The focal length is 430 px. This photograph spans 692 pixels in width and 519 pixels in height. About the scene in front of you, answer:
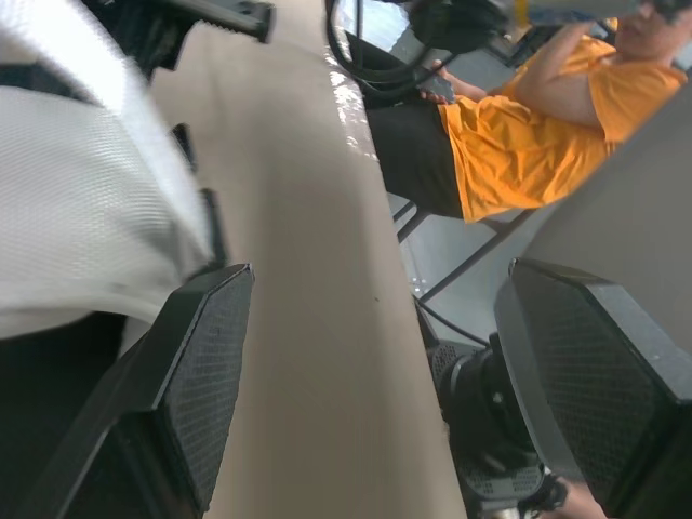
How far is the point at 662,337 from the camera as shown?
0.213ft

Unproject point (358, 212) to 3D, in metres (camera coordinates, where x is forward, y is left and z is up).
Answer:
(0.281, -0.007, 0.029)

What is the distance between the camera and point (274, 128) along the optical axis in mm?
281

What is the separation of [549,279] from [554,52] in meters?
1.18

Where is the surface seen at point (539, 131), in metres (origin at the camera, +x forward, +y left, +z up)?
(1.033, -0.469, 0.305)

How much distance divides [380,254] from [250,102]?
0.13 meters

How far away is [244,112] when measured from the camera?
27.1 centimetres

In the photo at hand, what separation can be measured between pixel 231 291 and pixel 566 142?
3.629 feet

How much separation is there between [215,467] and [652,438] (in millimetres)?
69

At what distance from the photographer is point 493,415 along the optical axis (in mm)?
287

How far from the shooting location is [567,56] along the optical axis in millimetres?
1042

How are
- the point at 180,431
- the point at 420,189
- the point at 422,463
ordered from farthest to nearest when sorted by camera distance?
the point at 420,189 > the point at 422,463 > the point at 180,431

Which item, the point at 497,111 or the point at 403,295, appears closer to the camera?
the point at 403,295

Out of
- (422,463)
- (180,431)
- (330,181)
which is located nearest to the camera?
(180,431)

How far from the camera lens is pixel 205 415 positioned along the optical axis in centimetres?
7.0

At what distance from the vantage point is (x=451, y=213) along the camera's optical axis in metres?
1.04

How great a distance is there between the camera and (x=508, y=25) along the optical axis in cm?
27.9

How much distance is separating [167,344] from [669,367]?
7.4 centimetres

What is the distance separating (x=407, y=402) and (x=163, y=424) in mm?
176

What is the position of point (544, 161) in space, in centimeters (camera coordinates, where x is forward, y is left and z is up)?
(102.1, -47.6, 22.9)

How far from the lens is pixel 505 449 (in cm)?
28.1

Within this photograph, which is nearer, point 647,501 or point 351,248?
point 647,501

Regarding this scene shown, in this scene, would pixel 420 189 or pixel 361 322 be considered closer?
pixel 361 322
